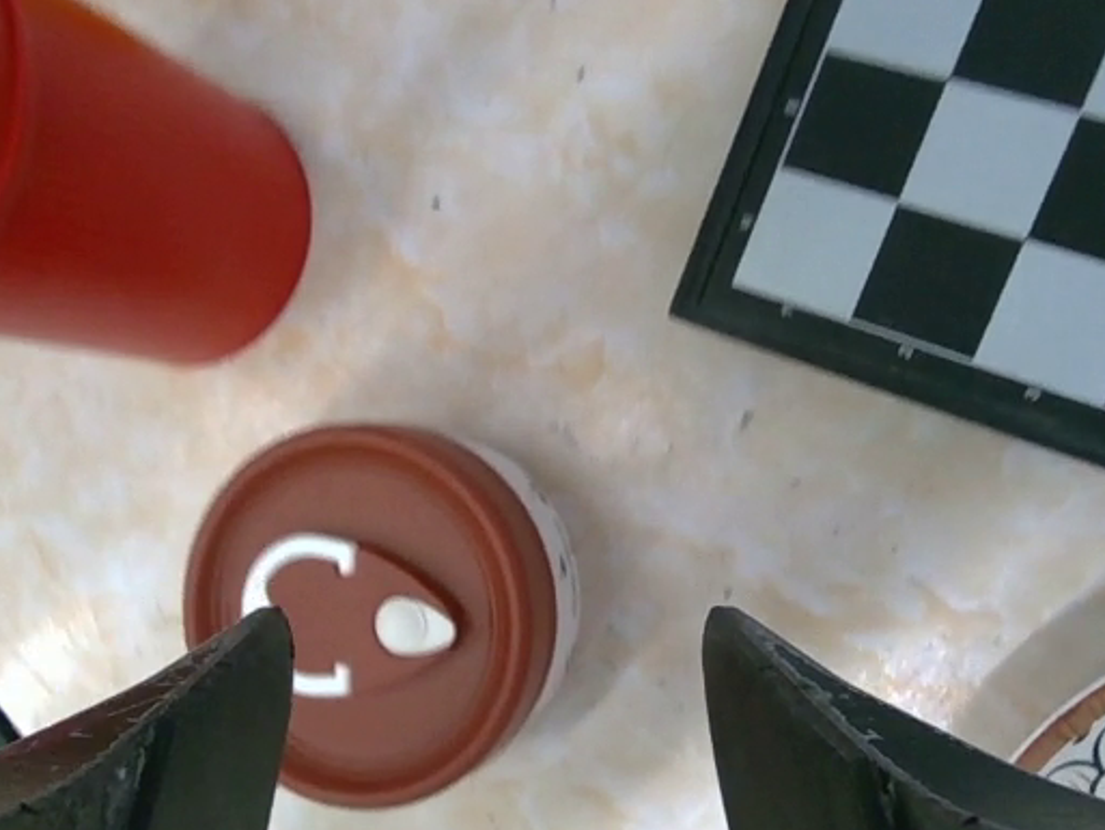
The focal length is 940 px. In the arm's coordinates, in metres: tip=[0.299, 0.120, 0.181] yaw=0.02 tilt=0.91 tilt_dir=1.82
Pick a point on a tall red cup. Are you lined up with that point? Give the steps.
Tall red cup: pixel (54, 199)
Going straight down, the gripper lands at: (647, 567)
Error right in the image: about -0.130 m
Error up in the image: about 0.096 m
Image right, in the arm's axes = (cos(yaw), sin(yaw)) = (cos(0.02), sin(0.02)) = (1.000, 0.020)
Image up, in the arm's axes = (-sin(yaw), cos(yaw)) = (-0.020, 1.000)
Move = error right * image right + error up * image up = -0.130 * (1.000, 0.020) + 0.096 * (-0.020, 1.000) = (-0.132, 0.093) m
Target = tip + move = (0.299, 0.120) + (-0.132, 0.093) = (0.167, 0.213) m
Length of the move = sqrt((-0.132)^2 + 0.093^2) = 0.161 m
Lined up (within 0.02 m)? 0.161 >= 0.02, so no
